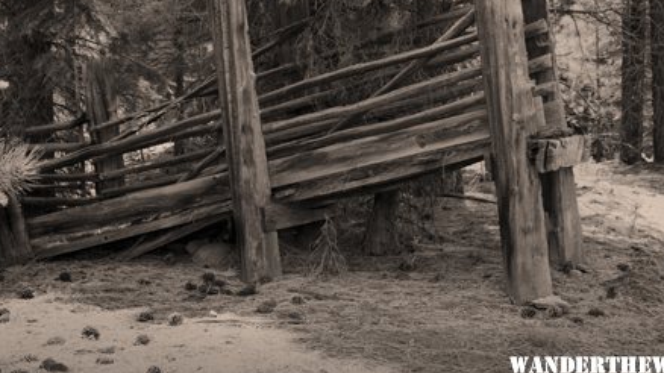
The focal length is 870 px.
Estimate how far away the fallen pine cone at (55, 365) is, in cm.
479.9
